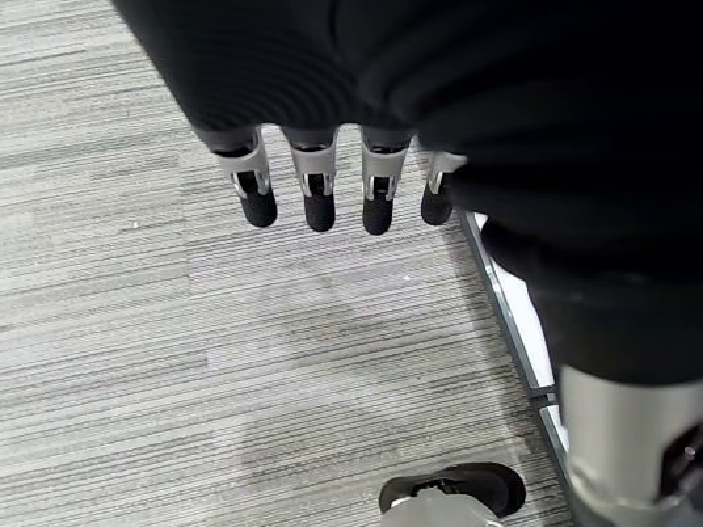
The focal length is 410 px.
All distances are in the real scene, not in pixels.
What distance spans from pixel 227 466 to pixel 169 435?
0.093 metres

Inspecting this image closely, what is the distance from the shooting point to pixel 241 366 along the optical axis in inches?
24.19

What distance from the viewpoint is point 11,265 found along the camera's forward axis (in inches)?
27.27

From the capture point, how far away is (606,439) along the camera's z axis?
0.063 m

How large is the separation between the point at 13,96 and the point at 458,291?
0.947m

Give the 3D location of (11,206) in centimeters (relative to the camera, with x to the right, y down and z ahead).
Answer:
(-59.0, -9.8, 74.3)

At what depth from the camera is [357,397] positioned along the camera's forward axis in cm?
59.2

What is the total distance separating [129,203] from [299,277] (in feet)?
1.101

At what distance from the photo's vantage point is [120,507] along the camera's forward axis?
0.537 meters

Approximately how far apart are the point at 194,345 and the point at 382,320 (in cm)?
28.9

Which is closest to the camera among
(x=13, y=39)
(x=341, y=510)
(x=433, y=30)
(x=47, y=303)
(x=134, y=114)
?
(x=433, y=30)

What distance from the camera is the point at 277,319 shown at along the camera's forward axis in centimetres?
64.6

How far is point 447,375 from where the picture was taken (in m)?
0.603

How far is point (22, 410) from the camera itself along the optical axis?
0.592 meters

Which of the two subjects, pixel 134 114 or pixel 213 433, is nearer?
pixel 213 433

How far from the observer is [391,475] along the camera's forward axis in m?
0.547

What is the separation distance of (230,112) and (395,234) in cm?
63.7

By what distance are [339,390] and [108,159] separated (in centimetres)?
60.2

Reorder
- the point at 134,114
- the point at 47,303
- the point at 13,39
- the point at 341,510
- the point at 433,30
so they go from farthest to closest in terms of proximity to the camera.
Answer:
the point at 13,39, the point at 134,114, the point at 47,303, the point at 341,510, the point at 433,30

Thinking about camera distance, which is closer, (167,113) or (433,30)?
(433,30)

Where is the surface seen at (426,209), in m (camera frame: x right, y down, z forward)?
(0.030, -0.021, 0.161)

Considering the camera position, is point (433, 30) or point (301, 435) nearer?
point (433, 30)

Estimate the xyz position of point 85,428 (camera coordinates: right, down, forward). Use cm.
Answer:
(-37.1, 23.1, 58.1)
